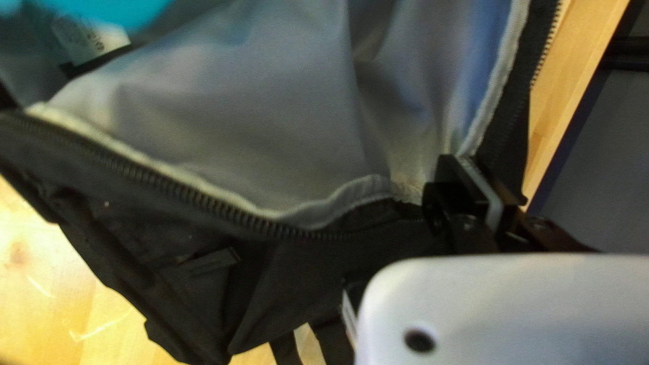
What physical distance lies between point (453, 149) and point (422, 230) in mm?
39

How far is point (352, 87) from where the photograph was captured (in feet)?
0.55

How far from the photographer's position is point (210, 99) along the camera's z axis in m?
0.15

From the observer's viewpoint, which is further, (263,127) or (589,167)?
(589,167)

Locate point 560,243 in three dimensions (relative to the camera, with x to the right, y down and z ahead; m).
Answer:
(0.074, 0.020, 0.108)

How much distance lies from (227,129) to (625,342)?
13.7 cm

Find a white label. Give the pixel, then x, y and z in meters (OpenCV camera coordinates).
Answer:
(91,41), at (-0.138, -0.082, 0.216)

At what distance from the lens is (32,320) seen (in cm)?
27.2

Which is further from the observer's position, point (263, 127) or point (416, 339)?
point (263, 127)

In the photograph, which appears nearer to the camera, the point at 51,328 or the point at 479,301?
the point at 479,301

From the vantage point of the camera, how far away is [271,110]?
158 millimetres

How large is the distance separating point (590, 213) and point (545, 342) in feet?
1.59

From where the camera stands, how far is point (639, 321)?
6.6 centimetres

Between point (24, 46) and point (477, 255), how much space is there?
256mm

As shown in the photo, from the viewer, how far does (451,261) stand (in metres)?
0.09

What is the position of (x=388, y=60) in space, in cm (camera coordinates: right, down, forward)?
(3.4, -5.6, 17.0)

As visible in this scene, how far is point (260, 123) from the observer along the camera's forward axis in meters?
0.16

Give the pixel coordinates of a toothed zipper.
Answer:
[182,196]

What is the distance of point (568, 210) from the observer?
1.522 feet
